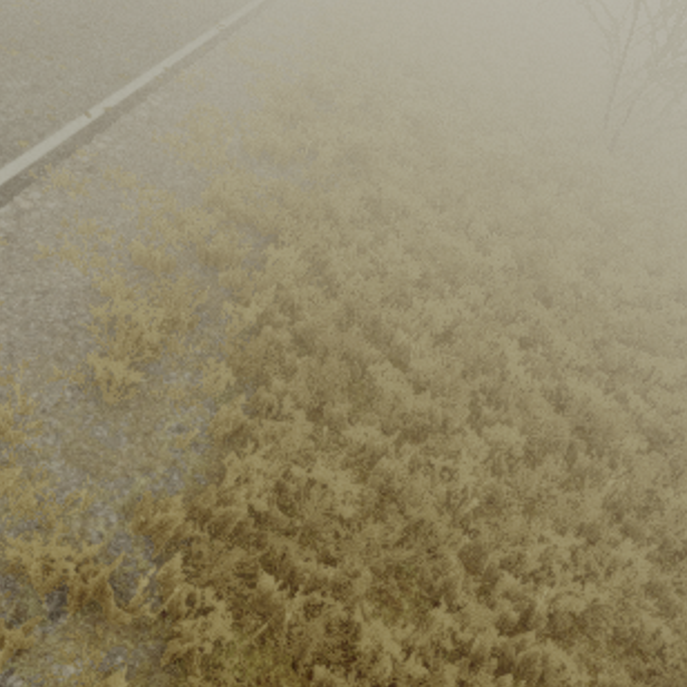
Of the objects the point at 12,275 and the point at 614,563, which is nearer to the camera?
the point at 614,563

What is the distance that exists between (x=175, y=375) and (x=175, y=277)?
1.66m

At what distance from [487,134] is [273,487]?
12739mm

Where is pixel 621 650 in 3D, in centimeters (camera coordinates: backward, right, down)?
(-655, 255, 277)

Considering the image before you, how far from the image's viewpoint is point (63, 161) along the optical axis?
31.8 feet

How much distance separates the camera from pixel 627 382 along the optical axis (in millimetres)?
9729

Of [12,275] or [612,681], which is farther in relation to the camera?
[12,275]

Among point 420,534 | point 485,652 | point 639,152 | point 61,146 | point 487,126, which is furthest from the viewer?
point 639,152

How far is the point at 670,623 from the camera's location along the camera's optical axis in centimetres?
694

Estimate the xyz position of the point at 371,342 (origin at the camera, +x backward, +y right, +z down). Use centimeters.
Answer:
(-913, 39, -4)

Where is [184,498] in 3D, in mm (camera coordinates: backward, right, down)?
(-6353, -1340, 1302)

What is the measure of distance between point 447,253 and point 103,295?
15.6 feet

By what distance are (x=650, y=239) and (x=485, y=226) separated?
4027mm

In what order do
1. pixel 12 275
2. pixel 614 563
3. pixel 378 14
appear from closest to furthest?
pixel 614 563 < pixel 12 275 < pixel 378 14

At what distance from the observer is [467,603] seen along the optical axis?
20.8ft

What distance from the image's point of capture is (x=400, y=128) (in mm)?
13629

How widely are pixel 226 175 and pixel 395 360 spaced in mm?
3601

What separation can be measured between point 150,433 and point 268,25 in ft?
46.0

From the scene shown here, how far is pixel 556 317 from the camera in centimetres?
1057

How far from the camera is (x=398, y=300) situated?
9793mm

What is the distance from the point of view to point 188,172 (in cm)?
1060

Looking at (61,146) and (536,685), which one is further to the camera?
(61,146)

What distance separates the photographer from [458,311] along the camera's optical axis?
1034 centimetres
